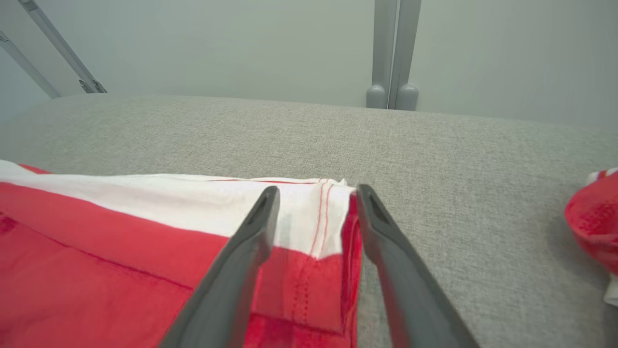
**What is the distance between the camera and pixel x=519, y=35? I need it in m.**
0.366m

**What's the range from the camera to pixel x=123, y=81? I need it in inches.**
30.8in

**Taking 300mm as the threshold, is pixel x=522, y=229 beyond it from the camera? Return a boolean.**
False

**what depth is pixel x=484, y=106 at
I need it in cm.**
46.2cm

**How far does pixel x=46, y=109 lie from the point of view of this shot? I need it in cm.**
36.8cm

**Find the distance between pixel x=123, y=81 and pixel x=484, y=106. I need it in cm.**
103.6cm

